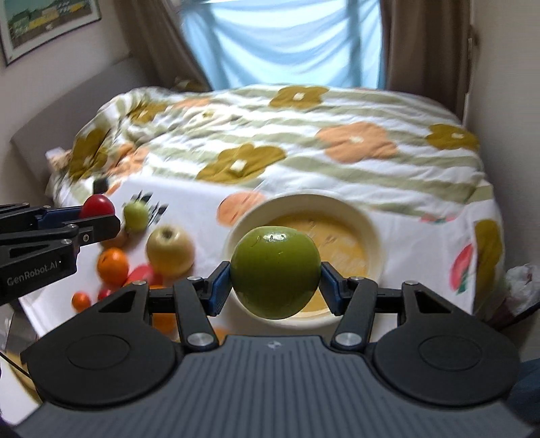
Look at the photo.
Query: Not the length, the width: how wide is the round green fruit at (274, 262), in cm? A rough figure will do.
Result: 4 centimeters
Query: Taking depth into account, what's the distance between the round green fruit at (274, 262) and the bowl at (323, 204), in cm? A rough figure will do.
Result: 25 centimeters
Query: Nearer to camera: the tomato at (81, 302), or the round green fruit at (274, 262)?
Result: the round green fruit
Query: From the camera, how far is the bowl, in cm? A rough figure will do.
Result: 35 centimeters
